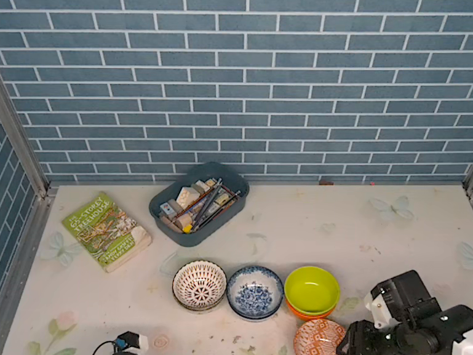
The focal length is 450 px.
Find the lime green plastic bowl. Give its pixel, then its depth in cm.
(311, 291), 98.5 cm
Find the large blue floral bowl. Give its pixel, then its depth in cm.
(254, 292), 98.8 cm
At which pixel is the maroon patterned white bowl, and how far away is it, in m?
(198, 285), 0.995 m
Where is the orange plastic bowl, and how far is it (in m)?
(300, 314), 0.917 m
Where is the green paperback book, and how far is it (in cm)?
(112, 239), 107.7 cm
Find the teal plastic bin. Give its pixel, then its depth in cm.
(208, 201), 116.0 cm
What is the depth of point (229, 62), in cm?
99.1
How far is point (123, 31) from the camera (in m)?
0.937
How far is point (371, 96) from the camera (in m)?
1.068
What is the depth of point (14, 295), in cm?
103.5
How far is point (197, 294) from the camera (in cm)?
98.9
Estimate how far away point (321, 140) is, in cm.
115.9
